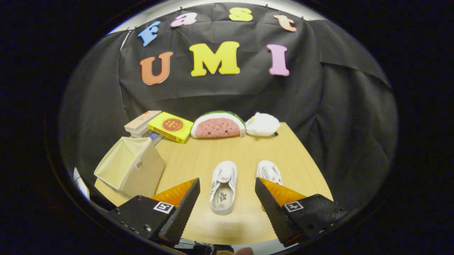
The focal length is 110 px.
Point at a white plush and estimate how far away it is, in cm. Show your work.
Pixel: (262, 124)
Edge pixels: (245, 124), (280, 124)
Size in pixels = 280 - 245 = 35 px
Physical size: about 20.0 cm
Distance from the camera = focal length * physical size / size in pixels = 110 * 20.0 / 35 = 62.9 cm
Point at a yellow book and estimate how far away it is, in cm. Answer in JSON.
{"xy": [171, 126], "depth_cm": 60.7}
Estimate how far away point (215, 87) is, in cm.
75.3
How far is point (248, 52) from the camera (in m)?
0.610
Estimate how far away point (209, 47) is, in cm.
58.2
